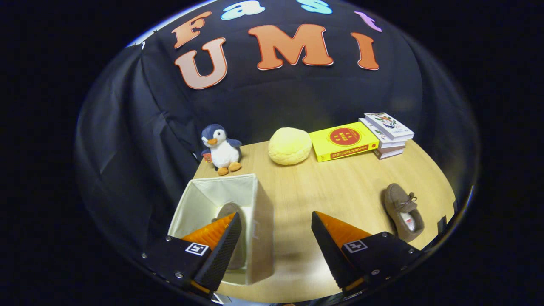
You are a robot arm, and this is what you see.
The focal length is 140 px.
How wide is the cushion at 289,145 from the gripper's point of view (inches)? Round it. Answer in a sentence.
To fit around the cushion at 289,145, the fingers should spread 6in.

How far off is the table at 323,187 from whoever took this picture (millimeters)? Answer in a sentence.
In camera coordinates, the table at 323,187 has a depth of 429mm.

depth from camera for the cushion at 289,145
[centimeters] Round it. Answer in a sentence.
The cushion at 289,145 has a depth from the camera of 48cm.

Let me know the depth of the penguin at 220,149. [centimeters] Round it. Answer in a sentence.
The penguin at 220,149 lies at roughly 53cm from the camera.

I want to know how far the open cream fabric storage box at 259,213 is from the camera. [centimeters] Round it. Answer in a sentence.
The range from the camera to the open cream fabric storage box at 259,213 is 26cm.

